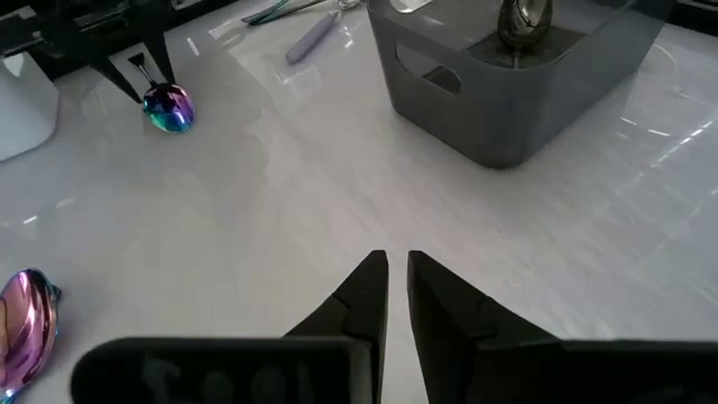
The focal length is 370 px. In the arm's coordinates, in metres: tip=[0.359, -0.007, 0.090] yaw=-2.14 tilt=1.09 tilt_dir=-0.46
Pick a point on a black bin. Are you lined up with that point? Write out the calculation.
Black bin: pixel (516, 79)
Spot straight below the gripper: (425, 366)
Gap right in the image: about 0.064 m
Gap up in the image: about 0.108 m
Image right, in the arm's axes = (cos(yaw), sin(yaw)) = (cos(-2.14), sin(-2.14)) = (-0.539, -0.842)
Image up, in the arm's axes = (-sin(yaw), cos(yaw)) = (0.842, -0.539)
Move = gap right * image right + gap up * image up = 0.064 * (-0.539, -0.842) + 0.108 * (0.842, -0.539) = (0.056, -0.112) m
New position = tip + move = (0.359, -0.007) + (0.056, -0.112) = (0.415, -0.119) m
Distance to move = sqrt(0.056^2 + (-0.112)^2) = 0.125 m
Lined up (within 0.02 m)? 0.125 >= 0.02, so no
